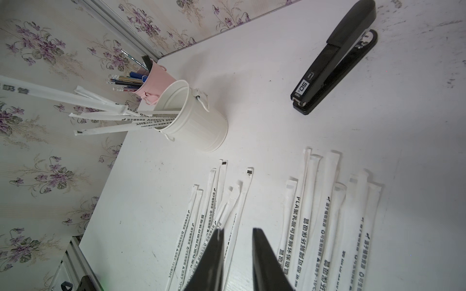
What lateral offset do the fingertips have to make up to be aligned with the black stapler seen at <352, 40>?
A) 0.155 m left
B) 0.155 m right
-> B
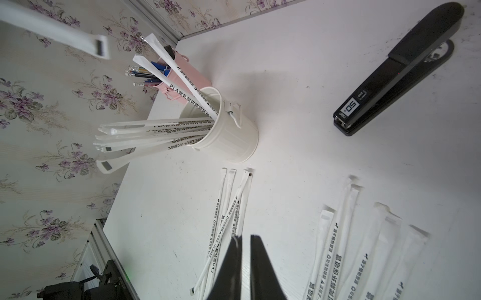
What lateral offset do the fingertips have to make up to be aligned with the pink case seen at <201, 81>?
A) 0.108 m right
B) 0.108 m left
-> B
